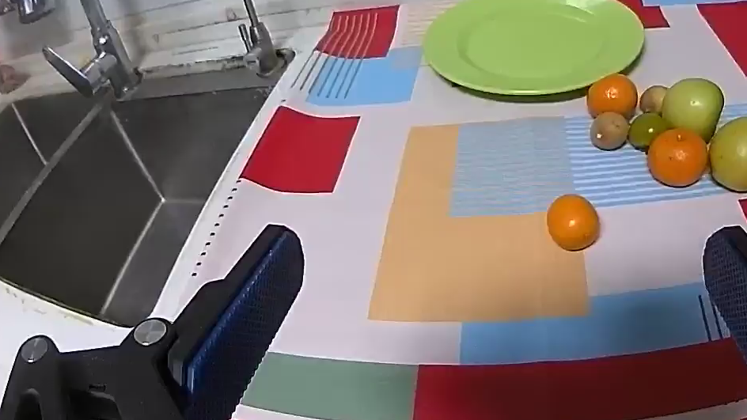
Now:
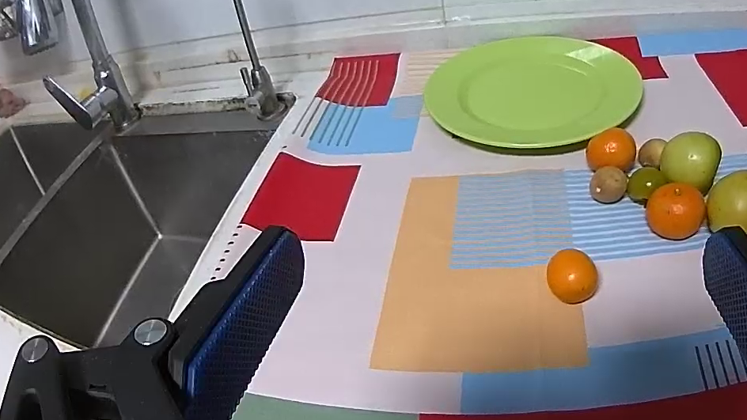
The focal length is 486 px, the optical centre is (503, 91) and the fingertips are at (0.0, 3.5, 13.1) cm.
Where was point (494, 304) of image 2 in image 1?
[494, 251]
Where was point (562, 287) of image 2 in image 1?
[563, 233]
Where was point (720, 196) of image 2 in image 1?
[723, 143]
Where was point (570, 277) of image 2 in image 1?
[570, 223]
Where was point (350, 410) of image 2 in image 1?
[349, 363]
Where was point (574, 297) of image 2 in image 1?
[575, 243]
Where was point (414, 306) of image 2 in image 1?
[413, 254]
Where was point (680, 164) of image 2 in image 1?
[682, 110]
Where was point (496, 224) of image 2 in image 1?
[496, 171]
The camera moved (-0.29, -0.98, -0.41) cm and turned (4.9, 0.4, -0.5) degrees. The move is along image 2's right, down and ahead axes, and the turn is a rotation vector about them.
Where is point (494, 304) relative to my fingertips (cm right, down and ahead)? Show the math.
In image 1: (494, 251)
Lens distortion: small
With the camera's turn undone = (494, 251) rotated by (-4.9, -0.4, 0.5) degrees = (489, 298)
Parallax in y = 298 − 304 = -6 px, too small to triangulate
Estimated depth ≈ 28.4 cm
Right of the camera ≈ -0.5 cm
Down from the camera ≈ 13.3 cm
From the fingertips = (right, down, depth) − fingertips = (-0.5, 13.3, 28.4) − (0.0, 3.5, 13.1) = (-0.5, 9.8, 15.3) cm
Would closing now pinch that exact spot? no
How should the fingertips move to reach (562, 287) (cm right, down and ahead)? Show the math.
In image 1: (563, 233)
Lens distortion: small
With the camera's turn undone = (563, 233) rotated by (-4.9, -0.4, 0.5) degrees = (560, 280)
Parallax in y = 280 − 287 = -7 px, too small to triangulate
Estimated depth ≈ 27.4 cm
Right of the camera ≈ 3.6 cm
Down from the camera ≈ 11.8 cm
From the fingertips = (right, down, depth) − fingertips = (3.6, 11.8, 27.4) − (0.0, 3.5, 13.1) = (3.6, 8.3, 14.3) cm
Would closing now pinch that exact spot? no
